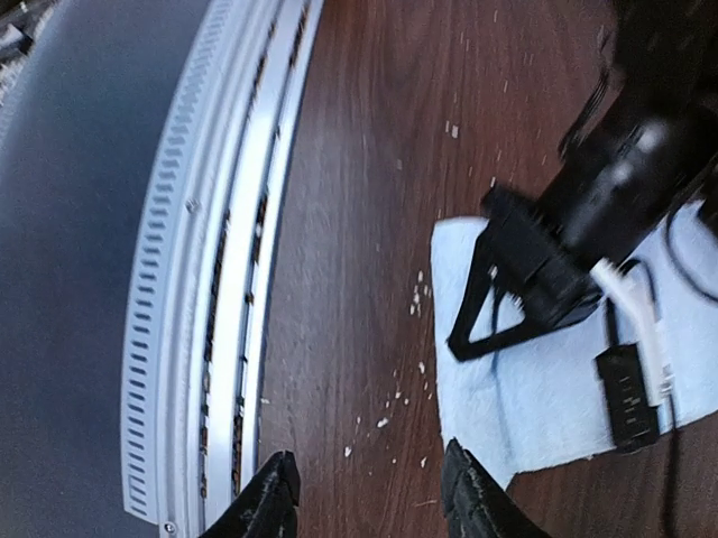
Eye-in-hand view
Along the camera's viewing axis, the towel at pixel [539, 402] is 0.226 meters out.
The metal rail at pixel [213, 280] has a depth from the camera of 0.276 meters.
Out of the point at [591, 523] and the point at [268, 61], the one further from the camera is the point at [268, 61].
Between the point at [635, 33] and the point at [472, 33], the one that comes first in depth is the point at [635, 33].
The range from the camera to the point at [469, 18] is 0.292 meters.
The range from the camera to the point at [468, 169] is 0.268 meters.
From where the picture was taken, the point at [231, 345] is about 0.265 meters away.
